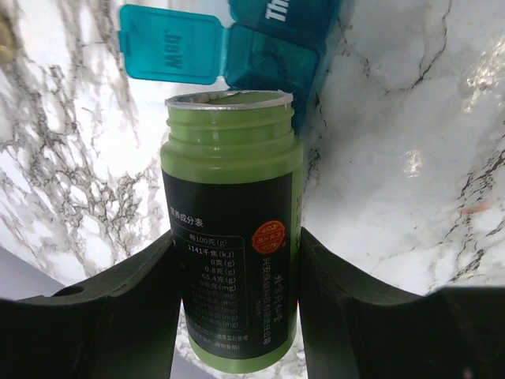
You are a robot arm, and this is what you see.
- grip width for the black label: 0.04 m
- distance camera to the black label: 0.10 m
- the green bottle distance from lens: 0.09 m
